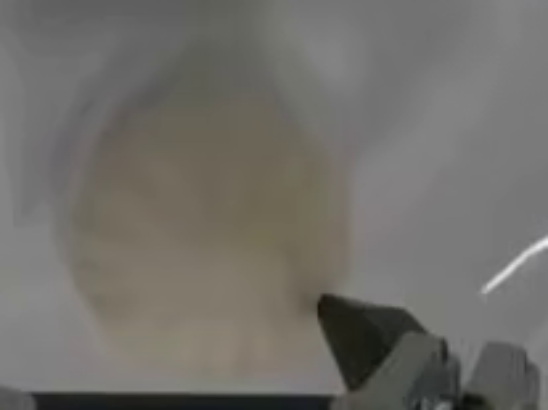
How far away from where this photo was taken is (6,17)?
0.785 feet

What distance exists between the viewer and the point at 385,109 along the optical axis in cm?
27.8

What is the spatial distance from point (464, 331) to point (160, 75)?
0.125 meters

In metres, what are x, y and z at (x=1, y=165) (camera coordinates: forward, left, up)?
(0.247, 0.080, 0.011)

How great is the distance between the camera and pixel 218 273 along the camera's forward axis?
263 millimetres

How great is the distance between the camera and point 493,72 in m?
0.286

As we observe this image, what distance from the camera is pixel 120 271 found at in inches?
10.08

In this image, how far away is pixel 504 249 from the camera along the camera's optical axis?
296mm

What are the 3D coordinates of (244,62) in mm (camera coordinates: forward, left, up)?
(261, 9, 43)

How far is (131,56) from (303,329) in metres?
0.098

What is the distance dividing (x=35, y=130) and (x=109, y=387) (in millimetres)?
79

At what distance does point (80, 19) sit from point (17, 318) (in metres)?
0.091

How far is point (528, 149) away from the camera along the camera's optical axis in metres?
0.294

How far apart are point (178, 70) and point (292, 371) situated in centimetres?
10.0

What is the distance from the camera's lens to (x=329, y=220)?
0.274 m

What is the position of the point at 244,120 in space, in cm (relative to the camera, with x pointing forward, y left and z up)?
(26.2, 1.0, 2.6)

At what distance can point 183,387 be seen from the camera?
26.6 centimetres

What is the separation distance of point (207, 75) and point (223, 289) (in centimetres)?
6.4
